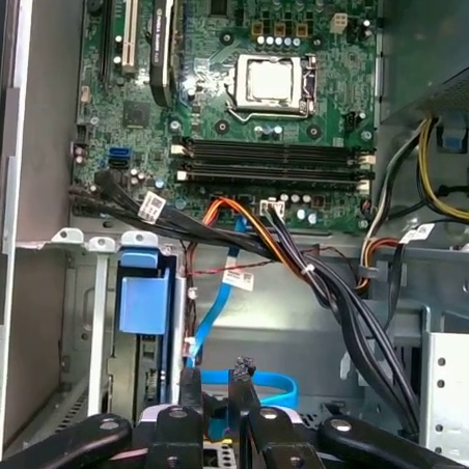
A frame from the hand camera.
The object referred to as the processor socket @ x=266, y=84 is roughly 2.8 inches long.
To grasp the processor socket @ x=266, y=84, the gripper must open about 1.8 inches.
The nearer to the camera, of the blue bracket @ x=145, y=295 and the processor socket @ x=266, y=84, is the blue bracket.
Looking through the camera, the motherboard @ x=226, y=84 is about 13.2 inches away.
